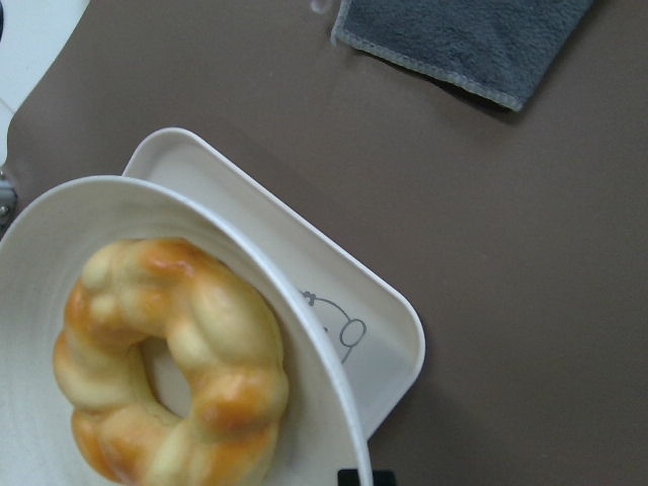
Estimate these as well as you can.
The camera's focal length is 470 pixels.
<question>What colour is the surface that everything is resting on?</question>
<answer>The surface is brown.</answer>
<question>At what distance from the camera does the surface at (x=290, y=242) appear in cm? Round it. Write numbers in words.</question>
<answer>Twenty-nine centimetres.</answer>
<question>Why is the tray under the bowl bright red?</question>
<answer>The tray isn't red; it is an off-white colour.</answer>
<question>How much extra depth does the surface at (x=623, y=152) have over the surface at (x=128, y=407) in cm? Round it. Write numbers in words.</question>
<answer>Five centimetres.</answer>
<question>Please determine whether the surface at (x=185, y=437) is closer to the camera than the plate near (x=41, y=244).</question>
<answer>Yes.</answer>
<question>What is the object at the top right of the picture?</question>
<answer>It is a folded cloth or small towel.</answer>
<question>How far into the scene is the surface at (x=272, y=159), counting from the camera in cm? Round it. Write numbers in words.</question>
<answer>Twenty-nine centimetres.</answer>
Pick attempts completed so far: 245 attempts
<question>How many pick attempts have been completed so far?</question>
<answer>245 attempts</answer>
